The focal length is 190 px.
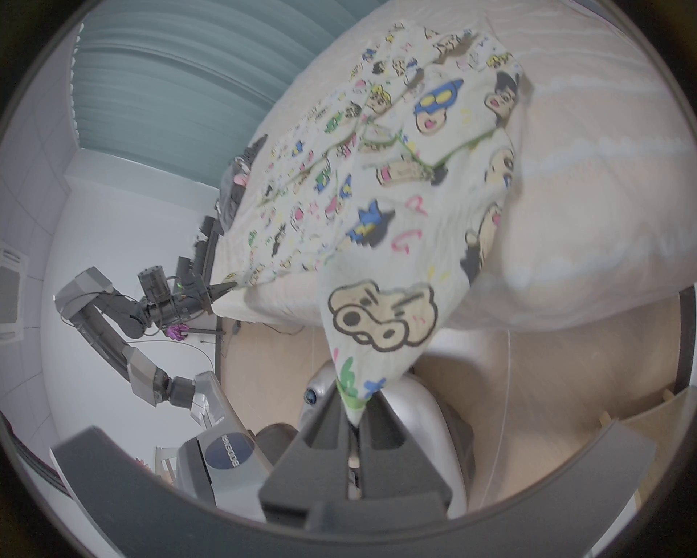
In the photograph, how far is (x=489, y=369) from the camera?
382 mm

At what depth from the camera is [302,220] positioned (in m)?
0.288

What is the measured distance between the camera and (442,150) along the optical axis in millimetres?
137

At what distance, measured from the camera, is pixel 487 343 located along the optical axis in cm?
40.0

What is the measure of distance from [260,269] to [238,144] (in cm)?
208.5

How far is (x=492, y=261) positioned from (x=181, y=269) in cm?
275.8

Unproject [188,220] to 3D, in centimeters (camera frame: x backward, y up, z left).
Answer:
(-200.9, 79.7, 216.7)

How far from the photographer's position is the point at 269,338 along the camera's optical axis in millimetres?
1285

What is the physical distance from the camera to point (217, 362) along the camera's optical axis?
2.272m

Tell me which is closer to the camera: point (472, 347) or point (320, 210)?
point (320, 210)

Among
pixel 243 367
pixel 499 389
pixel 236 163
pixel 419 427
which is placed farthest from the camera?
pixel 243 367

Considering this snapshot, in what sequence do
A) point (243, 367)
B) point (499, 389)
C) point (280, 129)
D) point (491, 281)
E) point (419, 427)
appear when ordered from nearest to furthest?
point (491, 281) → point (419, 427) → point (499, 389) → point (280, 129) → point (243, 367)

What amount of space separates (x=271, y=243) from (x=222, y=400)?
0.354 m

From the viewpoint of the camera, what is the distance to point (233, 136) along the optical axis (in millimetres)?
1447

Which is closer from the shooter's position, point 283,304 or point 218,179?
point 283,304

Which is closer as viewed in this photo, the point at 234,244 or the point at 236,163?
the point at 234,244

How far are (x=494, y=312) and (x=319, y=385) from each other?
17.60 inches

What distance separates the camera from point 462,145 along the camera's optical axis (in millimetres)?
125

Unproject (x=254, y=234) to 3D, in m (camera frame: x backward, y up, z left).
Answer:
(-0.463, 0.118, 0.250)

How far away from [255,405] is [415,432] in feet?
5.259

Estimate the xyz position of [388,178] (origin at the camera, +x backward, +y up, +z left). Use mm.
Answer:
(-174, 102, -41)

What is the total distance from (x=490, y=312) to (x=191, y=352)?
3098 mm

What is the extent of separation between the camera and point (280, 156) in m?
0.451
